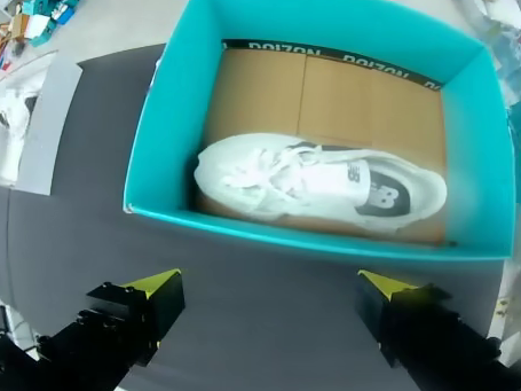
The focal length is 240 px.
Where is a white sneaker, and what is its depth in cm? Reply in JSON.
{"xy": [269, 176], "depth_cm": 24.0}
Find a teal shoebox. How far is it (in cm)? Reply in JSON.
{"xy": [376, 29], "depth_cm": 25.6}
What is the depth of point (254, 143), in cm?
26.7
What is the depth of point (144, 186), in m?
0.205
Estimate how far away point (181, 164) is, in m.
0.287
